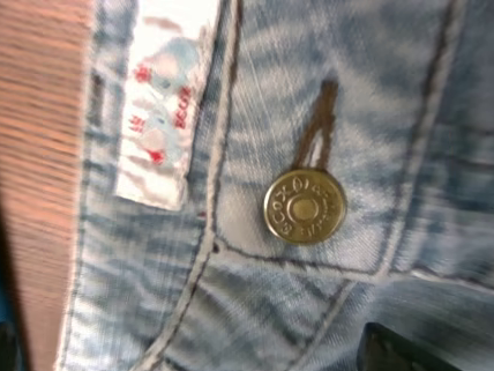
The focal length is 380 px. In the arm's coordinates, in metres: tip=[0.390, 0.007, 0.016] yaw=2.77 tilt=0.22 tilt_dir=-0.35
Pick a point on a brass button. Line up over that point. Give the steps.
Brass button: at (304, 207)
Spot straight below the gripper: (206, 281)
Error right in the image ≈ 0.026 m
Error up in the image ≈ 0.029 m
Image right, in the arm's axes = (cos(yaw), sin(yaw)) = (cos(2.77), sin(2.77)) = (-0.932, 0.363)
Image up, in the arm's axes = (-sin(yaw), cos(yaw)) = (-0.363, -0.932)
Move = error right × image right + error up × image up = 0.026 × (-0.932, 0.363) + 0.029 × (-0.363, -0.932) = (-0.035, -0.018) m
Target = tip + move = (0.390, 0.007) + (-0.035, -0.018) = (0.355, -0.011) m
Length of the move = √((-0.035)² + (-0.018)²) = 0.039 m
Lined up to begin with (within 0.02 m)? 0.039 ≥ 0.02, so no
